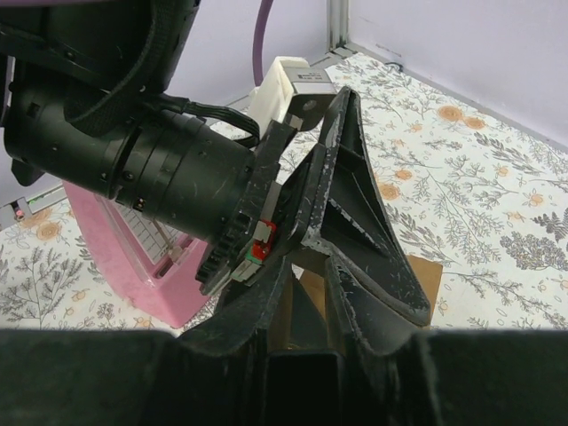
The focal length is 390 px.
### Depth-wise, the surface at (190, 214) or the surface at (271, 34): which comes first?
[A] the surface at (271, 34) [B] the surface at (190, 214)
[B] the surface at (190, 214)

### Depth-wise, the surface at (445, 73) or the surface at (552, 136): which comes first?
[A] the surface at (552, 136) [B] the surface at (445, 73)
[A] the surface at (552, 136)

### Depth-wise, the surface at (515, 175) or the surface at (209, 176): which comes first?
[A] the surface at (209, 176) [B] the surface at (515, 175)
[A] the surface at (209, 176)

### Camera distance of the surface at (514, 48)?
[A] 178 millimetres [B] 305 millimetres [C] 524 millimetres [D] 899 millimetres
[C] 524 millimetres

### How much is the distance from the surface at (552, 136) to the surface at (271, 34)?
[A] 279 millimetres [B] 498 millimetres
[B] 498 millimetres

